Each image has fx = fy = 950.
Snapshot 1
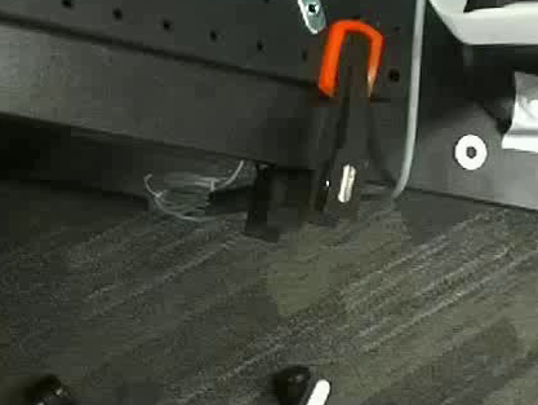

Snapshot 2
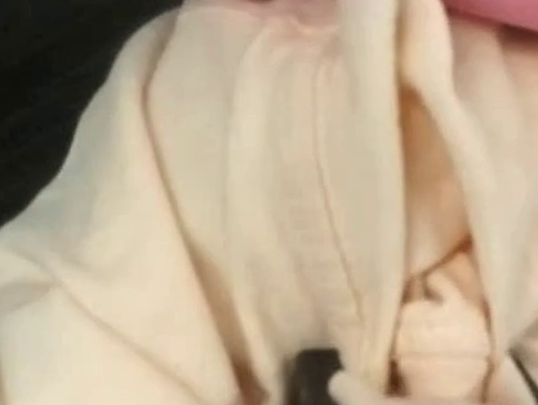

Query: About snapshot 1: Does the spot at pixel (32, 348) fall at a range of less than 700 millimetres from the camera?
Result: No.
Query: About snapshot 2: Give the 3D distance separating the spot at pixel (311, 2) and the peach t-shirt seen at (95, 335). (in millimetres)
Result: 71 millimetres.
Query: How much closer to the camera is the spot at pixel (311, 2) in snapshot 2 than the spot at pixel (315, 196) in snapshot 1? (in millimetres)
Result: 327 millimetres.
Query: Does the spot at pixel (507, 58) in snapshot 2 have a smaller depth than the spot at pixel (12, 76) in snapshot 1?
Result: Yes.
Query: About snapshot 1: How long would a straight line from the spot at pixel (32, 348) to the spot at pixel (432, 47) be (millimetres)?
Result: 1011 millimetres.
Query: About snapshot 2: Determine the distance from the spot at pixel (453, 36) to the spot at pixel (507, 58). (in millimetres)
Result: 12 millimetres.
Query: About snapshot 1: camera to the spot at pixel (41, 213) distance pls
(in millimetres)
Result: 1425 millimetres.
